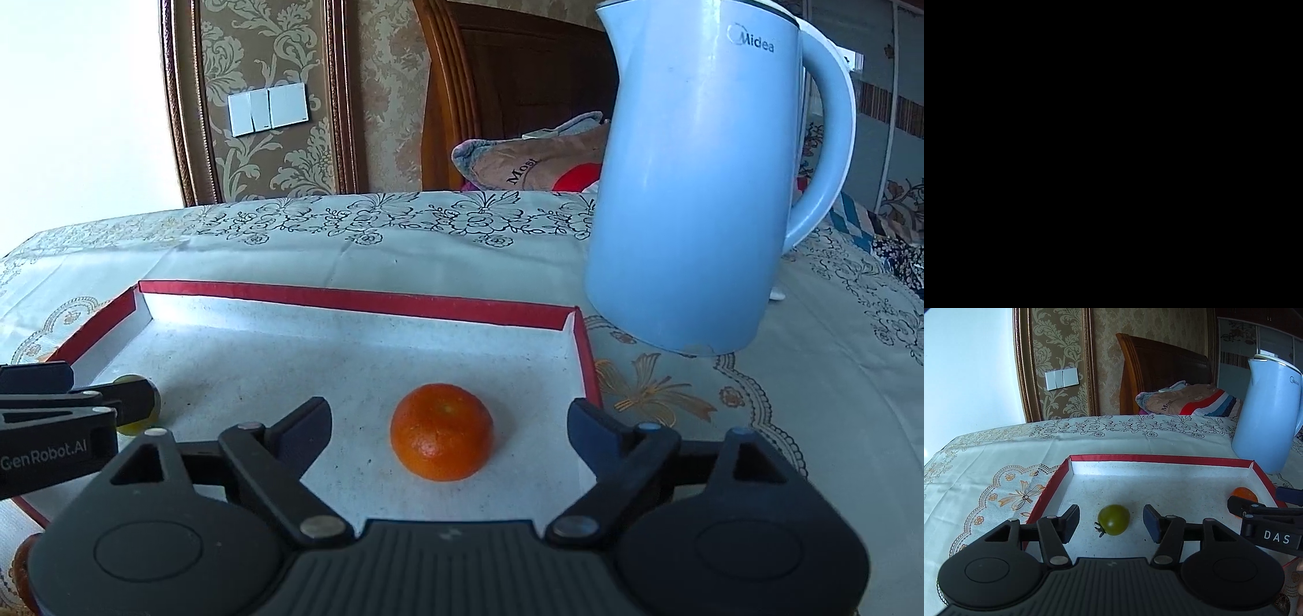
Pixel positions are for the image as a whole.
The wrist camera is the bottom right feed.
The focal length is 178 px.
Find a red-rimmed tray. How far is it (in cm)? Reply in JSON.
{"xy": [1161, 458], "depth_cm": 25.8}
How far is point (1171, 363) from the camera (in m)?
1.253
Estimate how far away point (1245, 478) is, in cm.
24.6
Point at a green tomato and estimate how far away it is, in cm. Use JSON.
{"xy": [1113, 520], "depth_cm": 17.4}
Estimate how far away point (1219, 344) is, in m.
2.267
